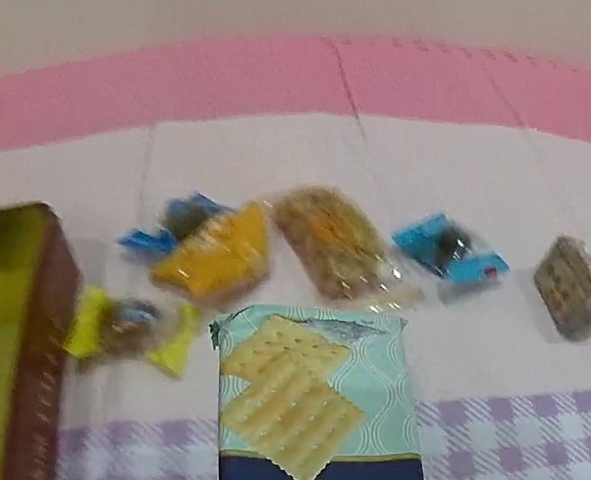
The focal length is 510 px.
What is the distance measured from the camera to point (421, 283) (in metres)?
0.275

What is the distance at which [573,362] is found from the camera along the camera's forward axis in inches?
9.51

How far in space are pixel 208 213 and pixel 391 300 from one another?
0.378 ft

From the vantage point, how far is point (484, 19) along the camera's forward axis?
0.486 m

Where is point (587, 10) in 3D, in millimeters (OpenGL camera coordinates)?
(307, 280, -467)

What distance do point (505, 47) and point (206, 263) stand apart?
44.2cm

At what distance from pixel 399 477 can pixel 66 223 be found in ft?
0.915

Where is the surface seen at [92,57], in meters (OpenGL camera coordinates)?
(-0.206, 0.200, -0.483)

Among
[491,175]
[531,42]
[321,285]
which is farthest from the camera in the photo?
[531,42]

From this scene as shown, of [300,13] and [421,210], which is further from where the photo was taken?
[300,13]

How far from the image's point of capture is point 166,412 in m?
0.218

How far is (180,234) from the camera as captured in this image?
0.280 metres

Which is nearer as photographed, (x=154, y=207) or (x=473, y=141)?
(x=154, y=207)

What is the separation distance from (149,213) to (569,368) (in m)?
0.260

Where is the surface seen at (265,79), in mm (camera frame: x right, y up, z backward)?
(-27, 143, -438)

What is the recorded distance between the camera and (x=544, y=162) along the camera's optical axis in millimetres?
375

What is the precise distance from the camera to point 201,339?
24.7cm

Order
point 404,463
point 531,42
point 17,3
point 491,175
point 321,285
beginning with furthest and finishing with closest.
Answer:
point 531,42 > point 17,3 > point 491,175 > point 321,285 > point 404,463

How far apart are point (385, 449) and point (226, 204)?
23.6cm

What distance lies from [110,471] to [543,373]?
0.712 ft

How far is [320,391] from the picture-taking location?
4.22 inches

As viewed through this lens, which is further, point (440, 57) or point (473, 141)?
point (440, 57)

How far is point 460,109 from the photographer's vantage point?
0.420m
